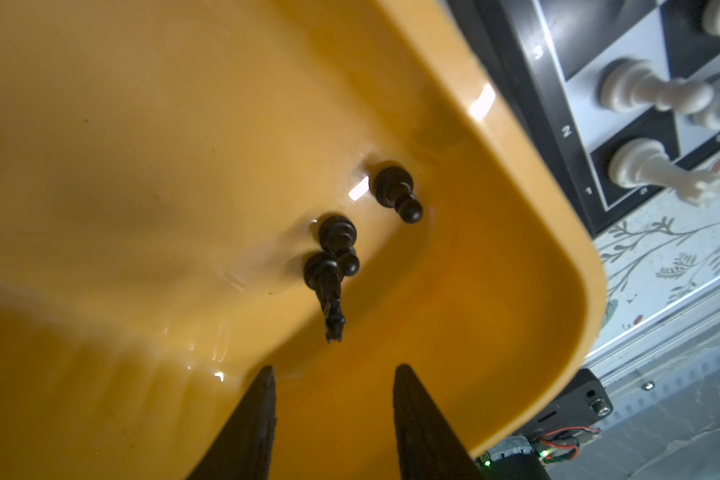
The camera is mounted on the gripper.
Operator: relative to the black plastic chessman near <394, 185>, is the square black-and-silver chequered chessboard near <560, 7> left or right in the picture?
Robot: Right
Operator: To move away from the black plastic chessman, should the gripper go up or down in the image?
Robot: Down
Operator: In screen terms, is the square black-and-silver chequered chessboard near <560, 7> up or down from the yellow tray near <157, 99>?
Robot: Up
